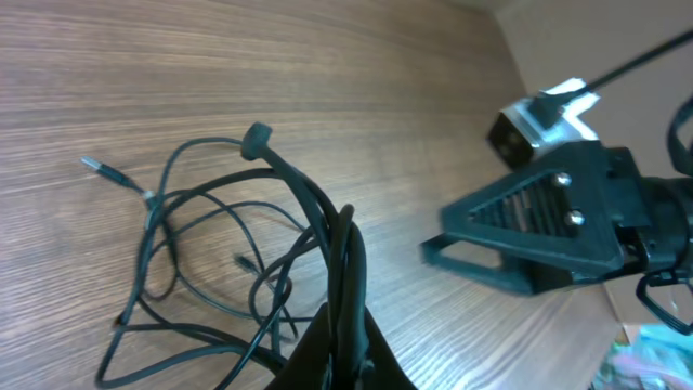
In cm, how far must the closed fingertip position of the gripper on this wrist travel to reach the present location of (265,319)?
23.2

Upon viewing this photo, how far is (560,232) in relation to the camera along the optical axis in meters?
0.171

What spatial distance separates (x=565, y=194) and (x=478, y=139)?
19.28 inches

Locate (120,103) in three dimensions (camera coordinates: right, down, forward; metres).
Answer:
(-0.193, -0.079, 0.297)

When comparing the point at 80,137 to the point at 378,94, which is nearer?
the point at 80,137

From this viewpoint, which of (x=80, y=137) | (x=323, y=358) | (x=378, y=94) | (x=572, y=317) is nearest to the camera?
(x=323, y=358)

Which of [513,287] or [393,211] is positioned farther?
[393,211]

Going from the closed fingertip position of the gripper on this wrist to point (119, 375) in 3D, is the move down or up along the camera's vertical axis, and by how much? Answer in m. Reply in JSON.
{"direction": "down", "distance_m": 0.093}

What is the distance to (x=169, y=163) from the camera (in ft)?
1.006

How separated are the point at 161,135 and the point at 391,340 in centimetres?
31.7

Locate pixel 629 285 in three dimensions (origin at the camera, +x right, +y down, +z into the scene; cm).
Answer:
(61.6, 19.4, 75.7)

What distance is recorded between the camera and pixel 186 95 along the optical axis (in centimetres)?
33.4

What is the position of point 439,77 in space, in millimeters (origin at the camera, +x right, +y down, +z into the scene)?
(162, -209, 616)

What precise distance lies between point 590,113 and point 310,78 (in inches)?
25.80

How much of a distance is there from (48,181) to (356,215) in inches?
11.17

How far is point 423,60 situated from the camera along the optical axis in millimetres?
603

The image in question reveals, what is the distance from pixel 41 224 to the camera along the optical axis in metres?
0.244

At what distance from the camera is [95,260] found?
257mm

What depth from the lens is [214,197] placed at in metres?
0.322

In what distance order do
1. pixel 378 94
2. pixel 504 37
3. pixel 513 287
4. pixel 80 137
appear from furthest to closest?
pixel 504 37 > pixel 378 94 > pixel 80 137 > pixel 513 287

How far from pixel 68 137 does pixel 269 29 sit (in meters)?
0.246

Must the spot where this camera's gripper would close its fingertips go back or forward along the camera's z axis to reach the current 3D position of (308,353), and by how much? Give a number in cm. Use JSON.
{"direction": "back", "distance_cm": 3.1}

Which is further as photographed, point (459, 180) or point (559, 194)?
point (459, 180)

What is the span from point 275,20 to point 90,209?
0.298m

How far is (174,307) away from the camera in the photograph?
278mm

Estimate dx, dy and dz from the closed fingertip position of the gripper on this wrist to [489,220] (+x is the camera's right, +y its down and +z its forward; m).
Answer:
(0.077, -0.021, 0.090)

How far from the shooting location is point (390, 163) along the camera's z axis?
47.8 centimetres
